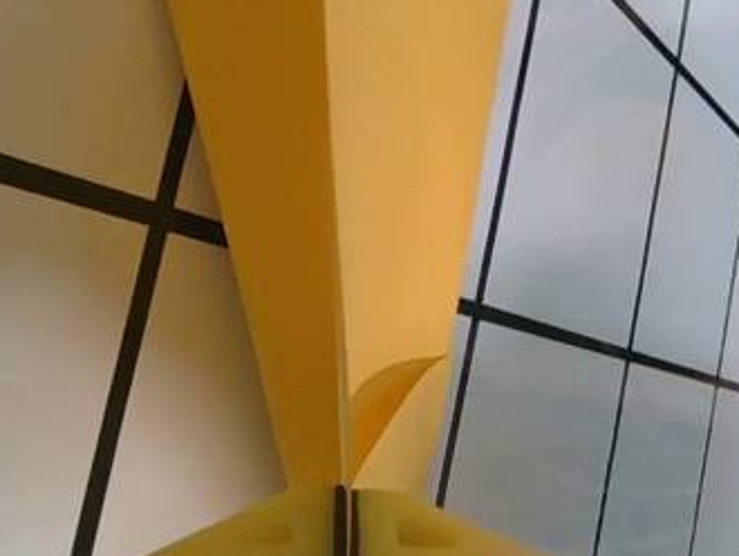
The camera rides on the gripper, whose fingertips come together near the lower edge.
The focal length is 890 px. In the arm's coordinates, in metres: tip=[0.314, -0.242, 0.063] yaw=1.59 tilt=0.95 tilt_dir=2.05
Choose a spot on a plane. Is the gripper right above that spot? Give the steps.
Plane: at (341, 7)
Spot straight below the gripper: (51, 425)
Gap right in the image ≈ 0.052 m
Gap up in the image ≈ 0.064 m
Image right, in the arm's axes = (cos(yaw), sin(yaw)) = (cos(1.59), sin(1.59)) = (-0.019, 1.000)
Image up, in the arm's axes = (-sin(yaw), cos(yaw)) = (-1.000, -0.019)
Move = gap right * image right + gap up * image up = 0.052 * (-0.019, 1.000) + 0.064 * (-1.000, -0.019) = (-0.065, 0.051) m
Target = tip + move = (0.314, -0.242) + (-0.065, 0.051) = (0.249, -0.191) m
Distance to move = sqrt((-0.065)^2 + 0.051^2) = 0.083 m
Lined up (within 0.02 m)? 0.083 >= 0.02, so no
